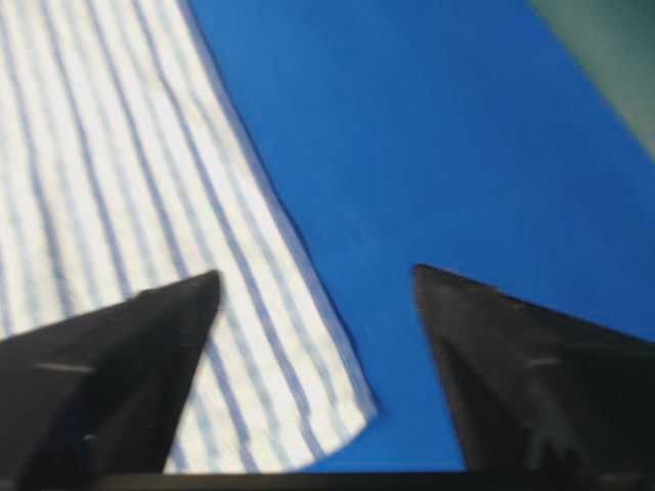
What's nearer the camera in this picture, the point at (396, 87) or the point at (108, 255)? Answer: The point at (108, 255)
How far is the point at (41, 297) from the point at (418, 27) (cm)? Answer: 26.8 centimetres
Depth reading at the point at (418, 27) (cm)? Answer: 41.0 centimetres
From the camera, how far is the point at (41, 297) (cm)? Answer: 31.0 centimetres
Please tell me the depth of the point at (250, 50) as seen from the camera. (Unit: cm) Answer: 39.6 centimetres
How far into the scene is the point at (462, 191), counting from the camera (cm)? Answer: 34.5 centimetres
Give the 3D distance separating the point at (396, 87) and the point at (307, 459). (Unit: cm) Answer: 21.6 centimetres
